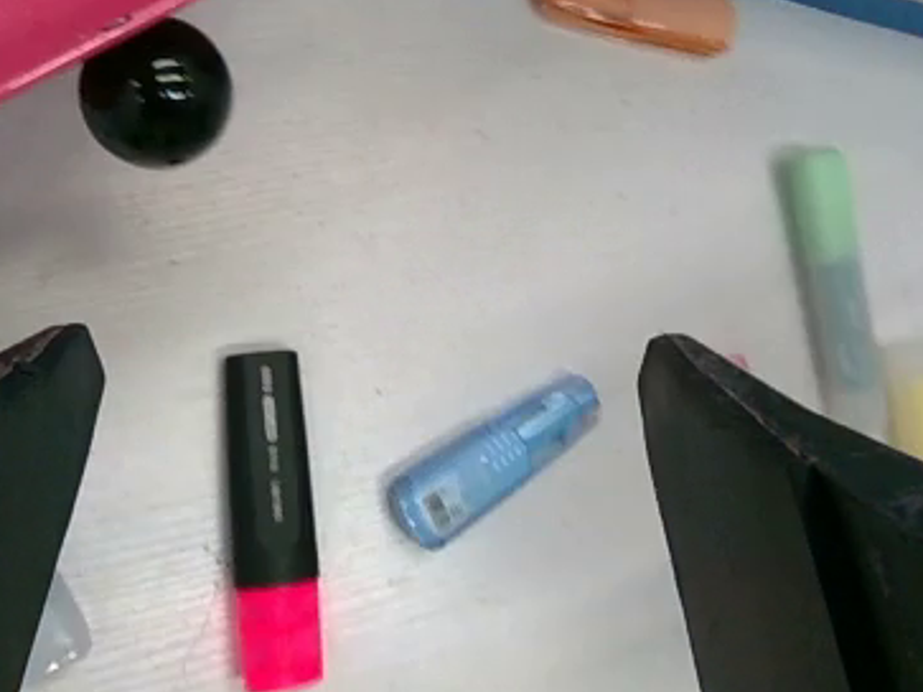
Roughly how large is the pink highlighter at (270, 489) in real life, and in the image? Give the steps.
Physical size ≈ 10.3 cm
Opposite edges: (261, 352), (283, 687)
Size in the image = √((283 − 261)² + (687 − 352)²) = 336 px
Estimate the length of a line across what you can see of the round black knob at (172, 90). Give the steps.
Physical size ≈ 3.0 cm
Opposite edges: (91, 133), (224, 64)
Size in the image = √((224 − 91)² + (133 − 64)²) = 150 px
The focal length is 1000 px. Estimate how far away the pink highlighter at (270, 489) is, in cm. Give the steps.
Depth = focal length × physical size / size in the image = 1000 × 10.3 / 336 = 30.7 cm
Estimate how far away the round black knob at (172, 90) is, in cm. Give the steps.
Depth = focal length × physical size / size in the image = 1000 × 3.0 / 150 = 20.0 cm
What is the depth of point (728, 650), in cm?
11.1
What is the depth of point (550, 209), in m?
0.37
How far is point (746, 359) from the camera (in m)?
0.40
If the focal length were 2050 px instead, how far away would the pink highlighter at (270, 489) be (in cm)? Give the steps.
Depth = focal length × physical size / size in the image = 2050 × 10.3 / 336 = 62.8 cm
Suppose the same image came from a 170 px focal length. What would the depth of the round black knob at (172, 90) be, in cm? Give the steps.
Depth = focal length × physical size / size in the image = 170 × 3.0 / 150 = 3.4 cm
